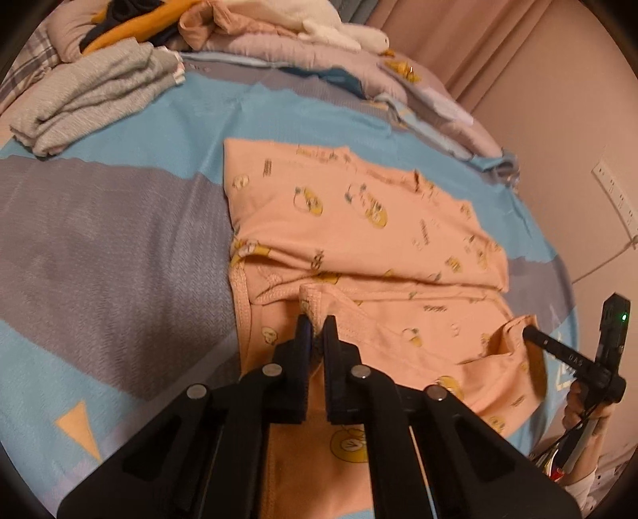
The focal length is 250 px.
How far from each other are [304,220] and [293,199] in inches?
0.68

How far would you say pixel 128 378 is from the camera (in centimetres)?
8.8

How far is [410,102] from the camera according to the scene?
47.2cm

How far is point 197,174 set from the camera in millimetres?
177

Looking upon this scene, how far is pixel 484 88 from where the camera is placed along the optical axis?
3.332 ft

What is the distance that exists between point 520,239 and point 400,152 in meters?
0.36

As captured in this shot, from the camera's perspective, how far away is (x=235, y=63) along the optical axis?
0.35 metres

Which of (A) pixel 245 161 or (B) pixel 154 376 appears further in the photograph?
(A) pixel 245 161

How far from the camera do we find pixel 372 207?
0.23 m

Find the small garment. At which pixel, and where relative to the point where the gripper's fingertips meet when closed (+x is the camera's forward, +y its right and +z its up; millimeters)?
(359,224), offset (70, 33, 66)

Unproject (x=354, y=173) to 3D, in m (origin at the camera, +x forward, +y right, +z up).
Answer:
(0.248, 0.037, 0.094)

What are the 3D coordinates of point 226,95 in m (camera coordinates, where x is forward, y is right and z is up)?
(0.259, -0.127, 0.225)

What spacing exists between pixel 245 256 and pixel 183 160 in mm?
125

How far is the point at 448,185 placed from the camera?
36.3 cm

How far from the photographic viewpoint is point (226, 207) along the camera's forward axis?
0.575 feet

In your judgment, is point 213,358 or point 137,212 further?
point 137,212

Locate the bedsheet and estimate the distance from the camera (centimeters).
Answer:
(112, 240), 12.2 centimeters

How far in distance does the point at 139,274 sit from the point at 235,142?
0.15 m

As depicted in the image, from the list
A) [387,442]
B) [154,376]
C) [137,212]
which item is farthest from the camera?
[137,212]
